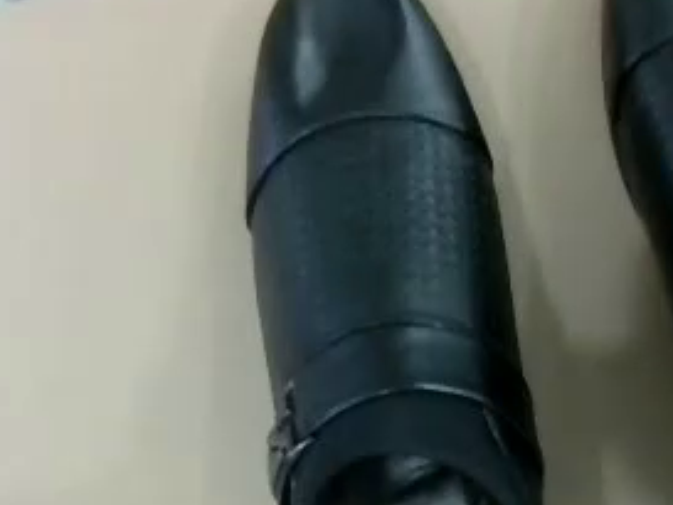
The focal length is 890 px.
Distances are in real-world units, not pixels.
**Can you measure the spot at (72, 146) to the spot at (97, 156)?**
1.2 cm.

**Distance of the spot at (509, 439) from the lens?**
22.9 cm.

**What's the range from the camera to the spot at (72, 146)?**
34.4 cm.

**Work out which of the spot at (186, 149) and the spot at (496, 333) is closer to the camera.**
The spot at (496, 333).

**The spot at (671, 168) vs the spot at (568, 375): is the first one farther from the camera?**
No.

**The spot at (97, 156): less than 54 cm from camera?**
Yes.

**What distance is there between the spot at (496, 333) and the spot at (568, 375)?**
6.6 cm.

